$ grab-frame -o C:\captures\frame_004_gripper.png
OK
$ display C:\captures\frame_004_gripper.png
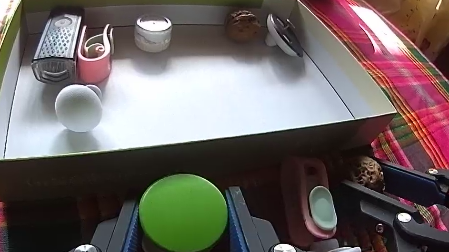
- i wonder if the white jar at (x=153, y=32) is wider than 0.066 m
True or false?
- false
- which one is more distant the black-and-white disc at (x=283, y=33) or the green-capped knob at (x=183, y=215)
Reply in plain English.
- That would be the black-and-white disc.
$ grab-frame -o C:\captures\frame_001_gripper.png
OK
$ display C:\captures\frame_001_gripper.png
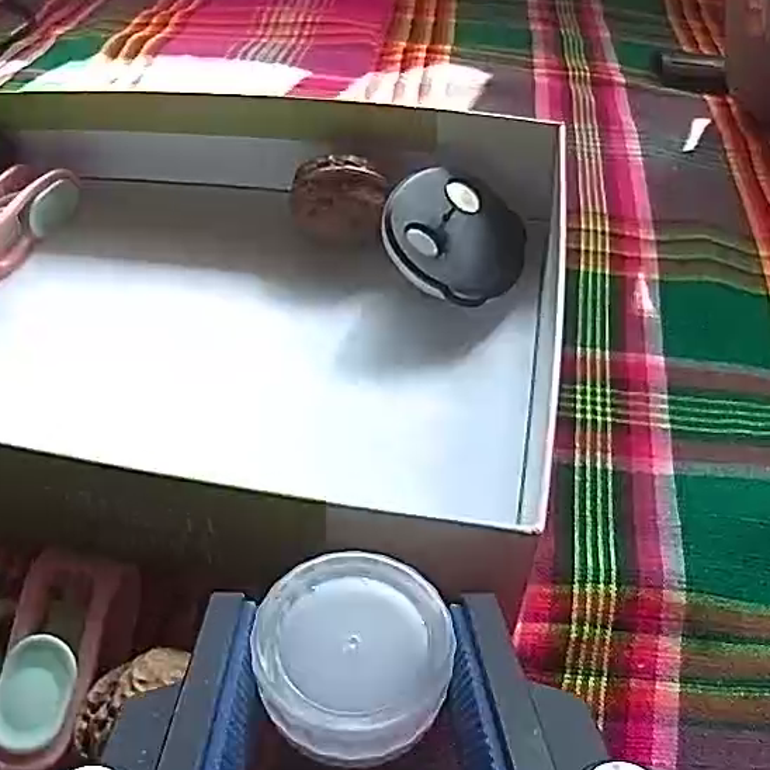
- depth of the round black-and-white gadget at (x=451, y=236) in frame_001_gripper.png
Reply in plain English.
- It's 0.227 m away.
